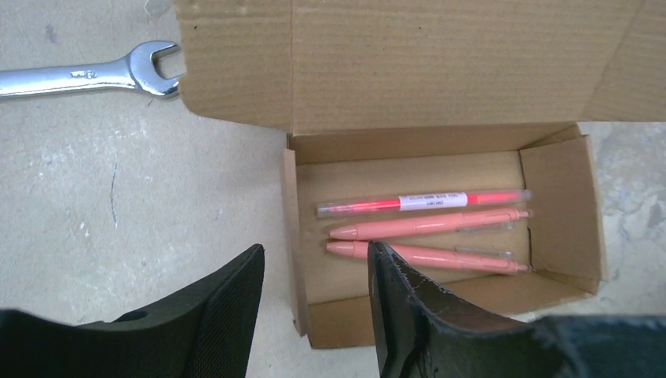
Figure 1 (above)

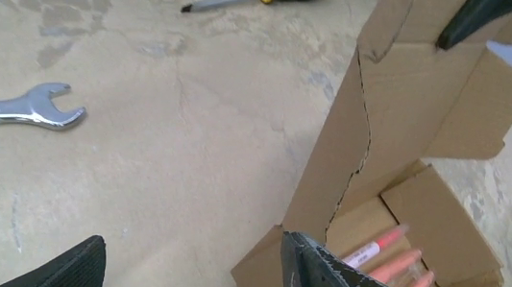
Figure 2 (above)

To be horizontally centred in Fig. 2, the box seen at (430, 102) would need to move left.
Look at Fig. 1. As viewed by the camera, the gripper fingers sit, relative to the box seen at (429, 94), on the left.
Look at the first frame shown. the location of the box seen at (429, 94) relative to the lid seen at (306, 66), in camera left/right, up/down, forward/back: 5.9 cm to the right, 0.7 cm down and 2.0 cm forward
